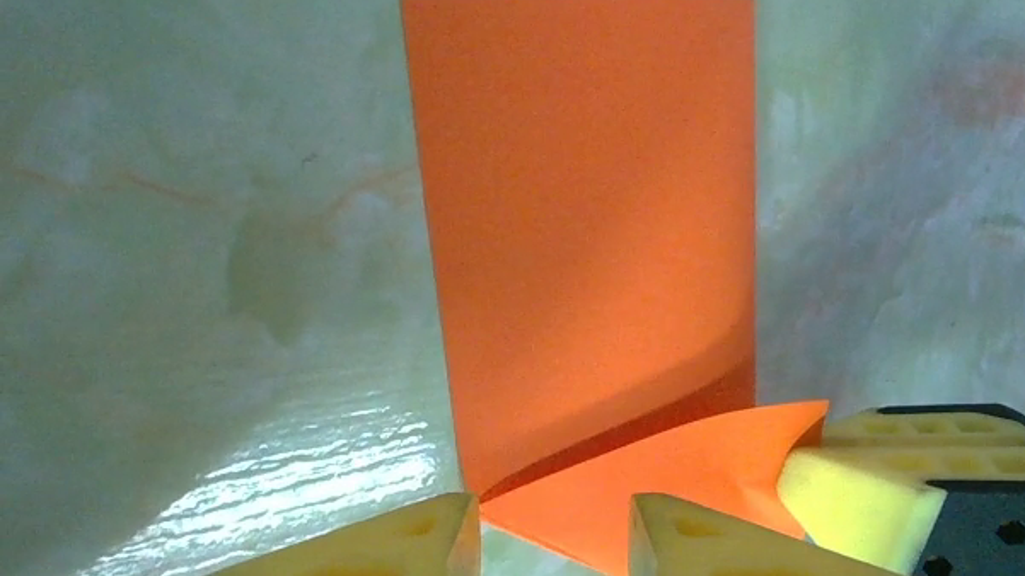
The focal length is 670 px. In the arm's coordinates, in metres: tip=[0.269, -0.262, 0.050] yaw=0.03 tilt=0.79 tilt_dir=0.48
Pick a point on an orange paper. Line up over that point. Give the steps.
Orange paper: at (585, 121)
Spot straight below the gripper: (415, 406)
Gap right in the image ≈ 0.041 m
Gap up in the image ≈ 0.052 m
Image right, in the arm's axes = (cos(yaw), sin(yaw)) = (cos(0.03), sin(0.03)) = (1.000, 0.030)
Image up, in the arm's axes = (-sin(yaw), cos(yaw)) = (-0.030, 1.000)
Move = gap right · image right + gap up · image up = 0.041 · (1.000, 0.030) + 0.052 · (-0.030, 1.000) = (0.039, 0.053) m
Goal = tip + move = (0.269, -0.262) + (0.039, 0.053) = (0.308, -0.209) m
Length of the move = √(0.039² + 0.053²) = 0.066 m
Lined up to begin with (within 0.02 m)? 0.066 ≥ 0.02, so no
